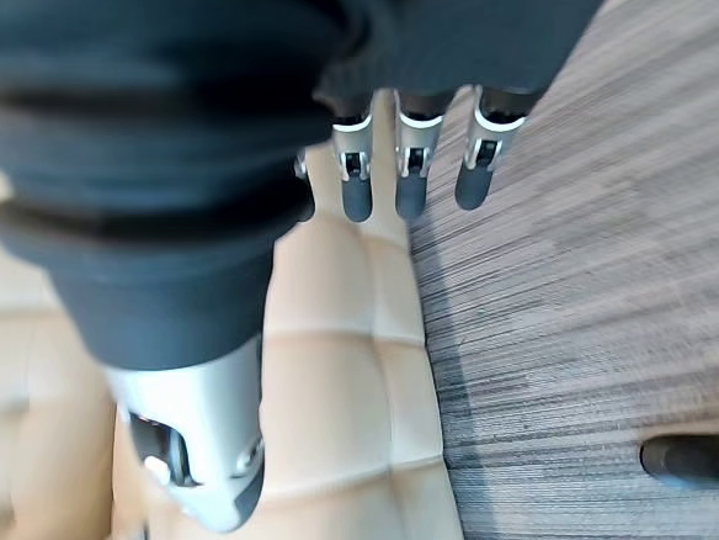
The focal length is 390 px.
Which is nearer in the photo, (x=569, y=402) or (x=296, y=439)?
(x=296, y=439)

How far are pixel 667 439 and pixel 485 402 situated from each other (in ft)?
0.782

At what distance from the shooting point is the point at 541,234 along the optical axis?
0.673 metres

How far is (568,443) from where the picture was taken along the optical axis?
58.5 cm

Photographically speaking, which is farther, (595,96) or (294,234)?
(595,96)

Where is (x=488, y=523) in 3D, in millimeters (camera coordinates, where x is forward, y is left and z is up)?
(620, -208, -410)

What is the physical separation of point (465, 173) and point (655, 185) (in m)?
0.575

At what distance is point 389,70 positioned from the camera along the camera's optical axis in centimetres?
7.0

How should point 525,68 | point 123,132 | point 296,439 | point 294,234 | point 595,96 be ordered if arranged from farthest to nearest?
point 595,96, point 294,234, point 296,439, point 525,68, point 123,132

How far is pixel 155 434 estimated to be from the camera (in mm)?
58

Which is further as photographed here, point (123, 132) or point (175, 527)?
point (175, 527)

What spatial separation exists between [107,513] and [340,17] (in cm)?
93.6

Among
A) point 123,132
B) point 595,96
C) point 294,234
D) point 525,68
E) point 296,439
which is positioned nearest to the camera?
point 123,132

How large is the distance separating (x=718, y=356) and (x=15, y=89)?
26.97 inches

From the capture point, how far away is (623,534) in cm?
52.2

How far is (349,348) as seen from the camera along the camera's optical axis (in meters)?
0.529

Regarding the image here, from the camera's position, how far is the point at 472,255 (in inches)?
29.19

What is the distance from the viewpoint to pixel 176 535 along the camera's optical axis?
50.2cm

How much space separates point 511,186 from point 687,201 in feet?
0.806

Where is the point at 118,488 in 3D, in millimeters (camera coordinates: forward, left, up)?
(672, 445, -405)

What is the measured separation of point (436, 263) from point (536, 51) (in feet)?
2.375

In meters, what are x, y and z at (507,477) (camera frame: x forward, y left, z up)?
(0.618, -0.236, -0.332)

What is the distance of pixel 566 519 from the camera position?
56.3 cm
